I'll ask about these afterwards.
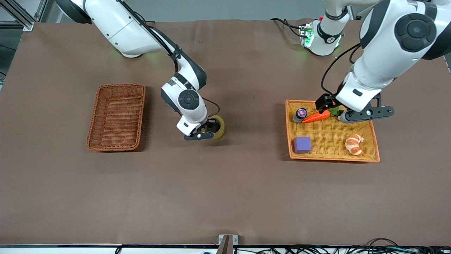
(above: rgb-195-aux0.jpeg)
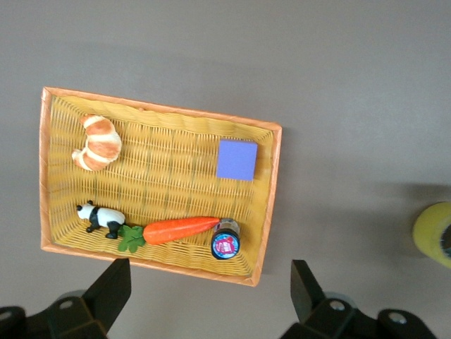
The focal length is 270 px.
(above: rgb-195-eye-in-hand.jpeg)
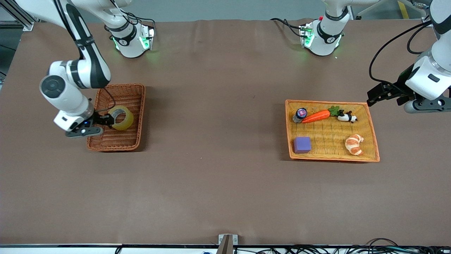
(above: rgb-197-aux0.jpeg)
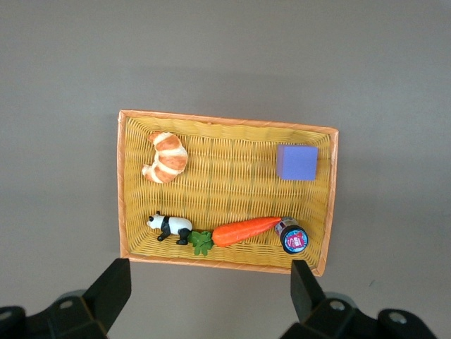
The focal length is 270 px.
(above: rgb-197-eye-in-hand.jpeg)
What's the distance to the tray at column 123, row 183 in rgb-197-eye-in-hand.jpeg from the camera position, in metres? 0.50 m.
